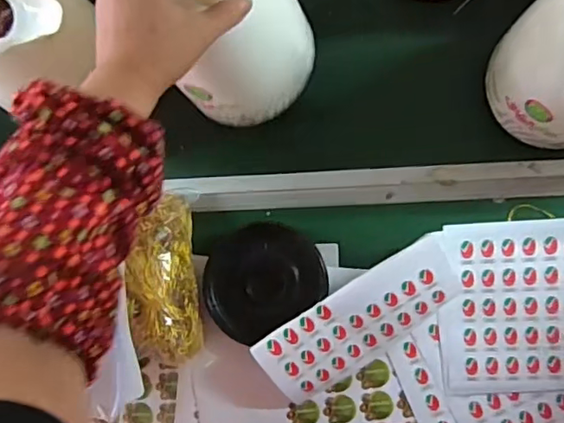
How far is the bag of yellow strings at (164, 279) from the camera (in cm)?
59.7
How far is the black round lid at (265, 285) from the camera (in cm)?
61.7
